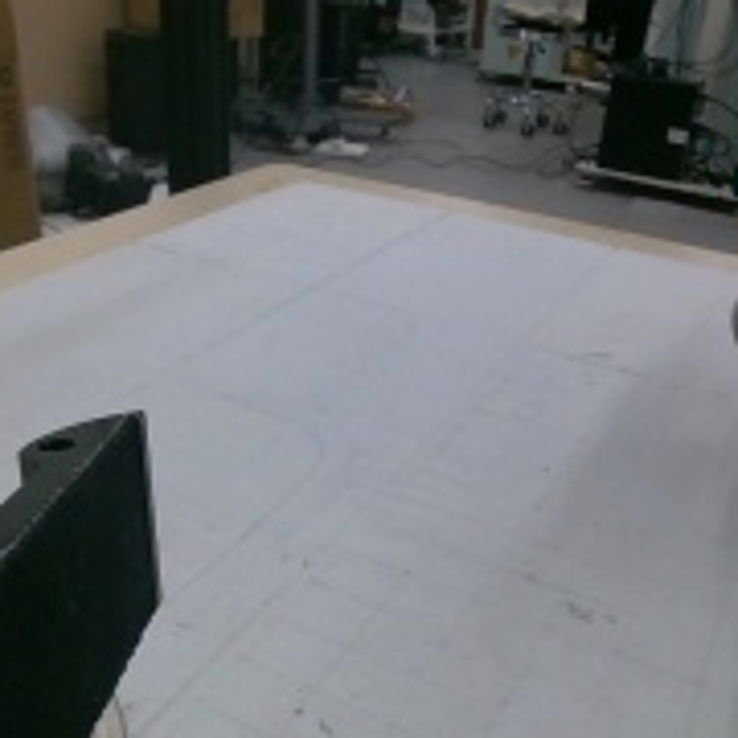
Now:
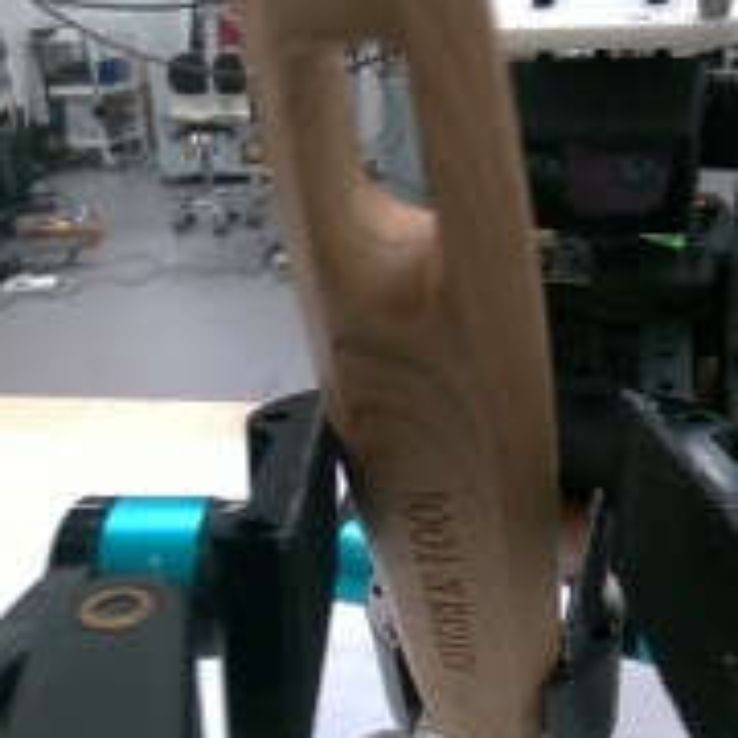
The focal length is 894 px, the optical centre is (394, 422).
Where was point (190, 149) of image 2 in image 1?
[515, 48]
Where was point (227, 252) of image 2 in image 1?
[531, 152]
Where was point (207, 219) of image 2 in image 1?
[516, 118]
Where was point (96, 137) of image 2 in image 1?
[425, 24]
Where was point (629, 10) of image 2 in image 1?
out of view
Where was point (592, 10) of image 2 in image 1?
out of view
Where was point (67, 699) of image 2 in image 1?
on the gripper
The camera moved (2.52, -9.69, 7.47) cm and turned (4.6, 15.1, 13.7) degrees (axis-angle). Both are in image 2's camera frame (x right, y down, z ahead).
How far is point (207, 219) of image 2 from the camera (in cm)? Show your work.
Same point in image 1: (516, 118)
Lens distortion: small
Without the rotation = (516, 118) rotated by (-4.6, -15.1, -13.7) degrees = (215, 202)
Disparity in y = 202 − 219 = -17 px
Pixels from centre = 202 − 422 = -220 px
Depth = (focal length × move down − pixels from centre × move ahead) ÷ disparity = (894 × (-9.69) − (-220) × 7.47) ÷ (-17) = (-8662.86 − (-1643.4)) ÷ (-17) = -7019.46 ÷ (-17) = 412.9 cm
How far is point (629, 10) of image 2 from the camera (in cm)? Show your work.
Same point in image 1: out of view, so can't triangulate
Depth ≈ 15.7 cm
